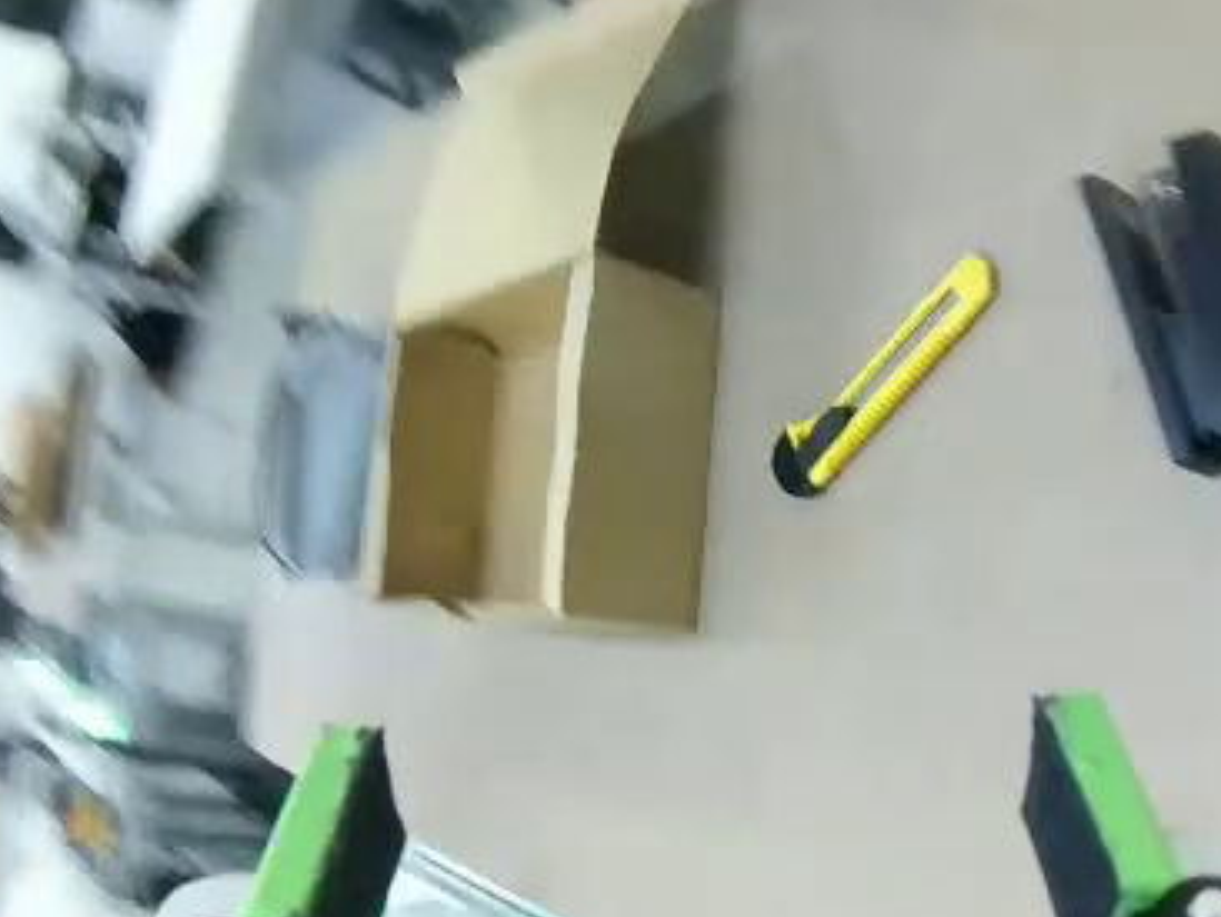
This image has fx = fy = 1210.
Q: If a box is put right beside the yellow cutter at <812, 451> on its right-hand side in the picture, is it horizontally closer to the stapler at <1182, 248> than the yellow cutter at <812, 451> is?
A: yes
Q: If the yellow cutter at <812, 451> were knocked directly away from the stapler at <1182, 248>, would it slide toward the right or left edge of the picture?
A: left
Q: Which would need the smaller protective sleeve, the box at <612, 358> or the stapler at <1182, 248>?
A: the stapler
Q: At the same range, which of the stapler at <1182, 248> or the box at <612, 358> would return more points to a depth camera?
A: the box
